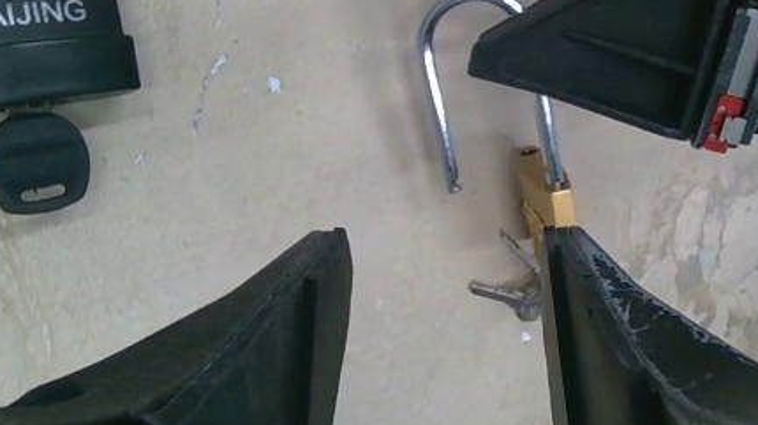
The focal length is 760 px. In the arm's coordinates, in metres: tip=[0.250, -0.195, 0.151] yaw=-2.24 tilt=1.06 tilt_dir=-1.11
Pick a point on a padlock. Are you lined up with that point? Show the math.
Padlock: pixel (18, 41)
Where the gripper would land if lowered vertically: (209, 210)
Offset right in the picture ≈ -0.063 m
Offset up in the picture ≈ 0.049 m
Picture right, in the arm's axes = (cos(yaw), sin(yaw)) = (cos(-2.24), sin(-2.24)) = (-0.620, -0.784)
Picture up, in the arm's axes = (-sin(yaw), cos(yaw)) = (0.784, -0.620)
Move = offset right × picture right + offset up × picture up = -0.063 × (-0.620, -0.784) + 0.049 × (0.784, -0.620) = (0.077, 0.019) m
New position = tip + move = (0.250, -0.195) + (0.077, 0.019) = (0.327, -0.176) m
Length of the move = √(0.077² + 0.019²) = 0.079 m
Lined up (within 0.02 m)? 0.079 ≥ 0.02, so no
